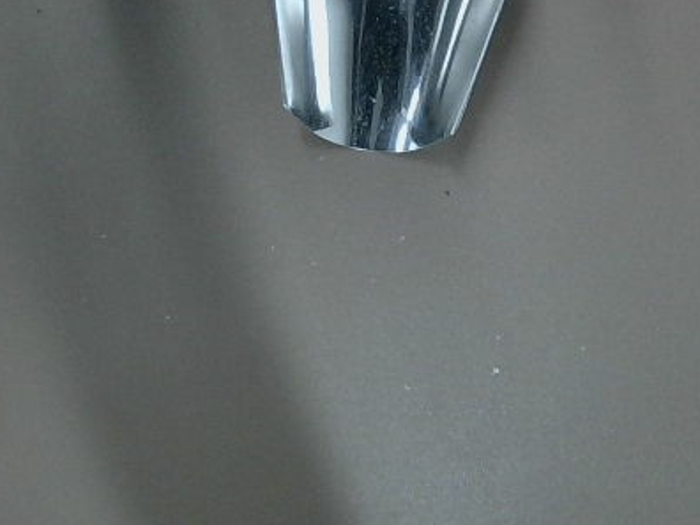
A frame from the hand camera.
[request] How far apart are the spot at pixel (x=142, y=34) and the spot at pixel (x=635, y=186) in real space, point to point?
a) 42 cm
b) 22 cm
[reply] b
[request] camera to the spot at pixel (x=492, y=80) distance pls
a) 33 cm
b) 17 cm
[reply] a
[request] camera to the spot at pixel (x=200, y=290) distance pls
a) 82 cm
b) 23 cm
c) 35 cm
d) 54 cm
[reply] c
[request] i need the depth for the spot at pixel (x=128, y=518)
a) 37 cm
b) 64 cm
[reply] a
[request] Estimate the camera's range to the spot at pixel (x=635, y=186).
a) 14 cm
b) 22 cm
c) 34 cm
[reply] c
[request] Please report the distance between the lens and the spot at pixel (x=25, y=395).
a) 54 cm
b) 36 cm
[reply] b
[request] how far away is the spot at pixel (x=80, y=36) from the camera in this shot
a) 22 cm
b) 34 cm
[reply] b
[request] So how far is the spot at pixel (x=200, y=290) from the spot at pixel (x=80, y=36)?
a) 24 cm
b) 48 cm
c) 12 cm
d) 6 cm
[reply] c
